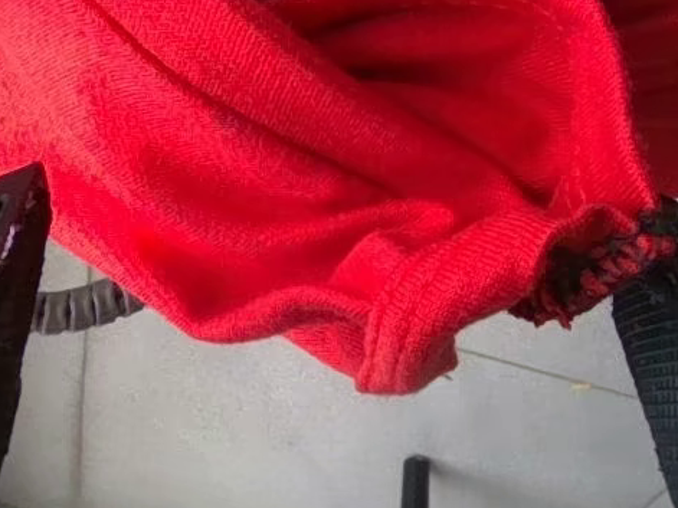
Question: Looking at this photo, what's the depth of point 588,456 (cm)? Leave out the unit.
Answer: 96.5

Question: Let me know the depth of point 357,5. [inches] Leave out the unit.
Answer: 4.4

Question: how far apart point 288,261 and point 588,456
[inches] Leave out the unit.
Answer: 35.6

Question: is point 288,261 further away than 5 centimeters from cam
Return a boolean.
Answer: true

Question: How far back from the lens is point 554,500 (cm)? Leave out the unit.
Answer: 102.9

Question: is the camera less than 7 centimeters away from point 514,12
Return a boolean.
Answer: false

